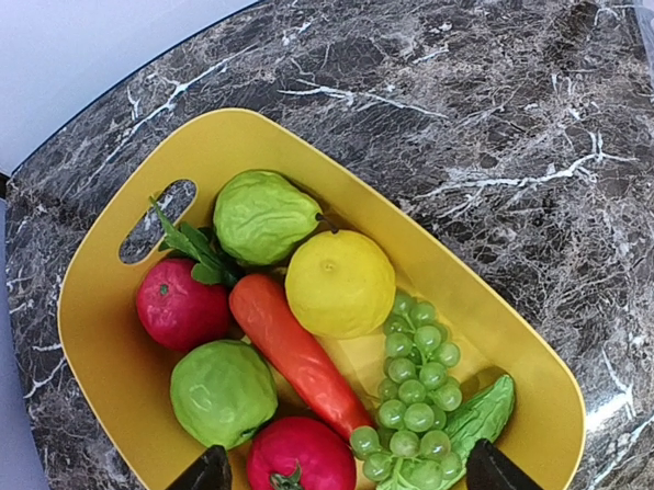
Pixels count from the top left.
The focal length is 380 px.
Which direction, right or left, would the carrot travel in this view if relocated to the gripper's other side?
Right.
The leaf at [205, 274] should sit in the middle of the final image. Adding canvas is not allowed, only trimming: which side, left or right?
Right.
